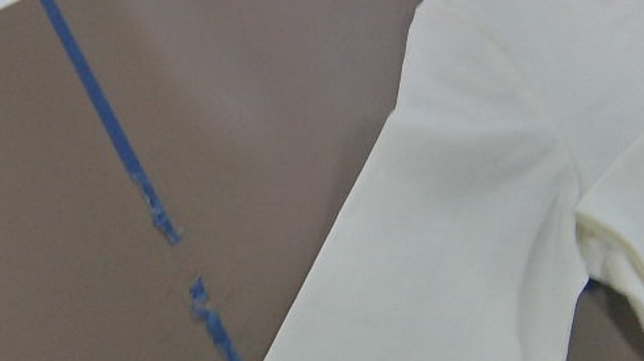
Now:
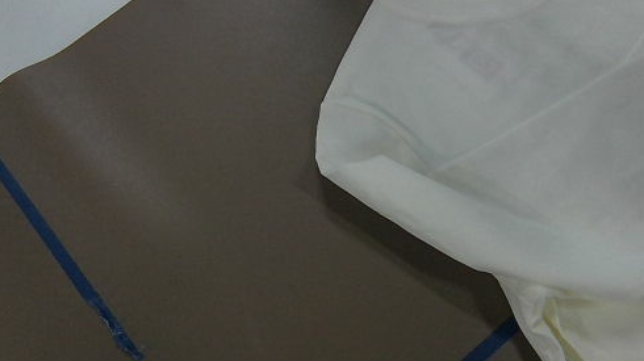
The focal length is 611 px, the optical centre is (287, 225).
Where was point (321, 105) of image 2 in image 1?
[415, 14]
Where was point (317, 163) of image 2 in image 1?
[401, 72]
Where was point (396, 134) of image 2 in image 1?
[495, 48]
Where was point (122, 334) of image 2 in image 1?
[163, 212]
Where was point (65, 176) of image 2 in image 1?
[130, 53]
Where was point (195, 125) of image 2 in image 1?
[275, 19]
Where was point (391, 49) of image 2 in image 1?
out of view
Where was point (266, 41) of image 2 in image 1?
out of view
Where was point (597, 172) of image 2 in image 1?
out of view
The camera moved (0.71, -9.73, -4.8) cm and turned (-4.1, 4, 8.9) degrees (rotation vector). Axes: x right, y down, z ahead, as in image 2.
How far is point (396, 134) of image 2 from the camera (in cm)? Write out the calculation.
Match in image 1: (495, 48)
Lens distortion: small
With the camera's turn undone = (495, 48) rotated by (4.1, -4, -8.9) degrees = (420, -24)
Disparity in y = -24 − 134 = -158 px
Pixels from centre = -24 − 225 = -249 px
Depth = (focal length × move down − pixels from centre × move ahead) ÷ disparity = (611 × (-9.73) − (-249) × (-4.8)) ÷ (-158) = (-5945.03 − 1195.2) ÷ (-158) = -7140.23 ÷ (-158) = 45.2 cm
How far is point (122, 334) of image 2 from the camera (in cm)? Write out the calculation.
Match in image 1: (163, 212)
Lens distortion: small
With the camera's turn undone = (163, 212) rotated by (4.1, -4, -8.9) degrees = (114, 191)
Disparity in y = 191 − 334 = -143 px
Pixels from centre = 191 − 225 = -34 px
Depth = (focal length × move down − pixels from centre × move ahead) ÷ disparity = (611 × (-9.73) − (-34) × (-4.8)) ÷ (-143) = (-5945.03 − 163.2) ÷ (-143) = -6108.23 ÷ (-143) = 42.7 cm
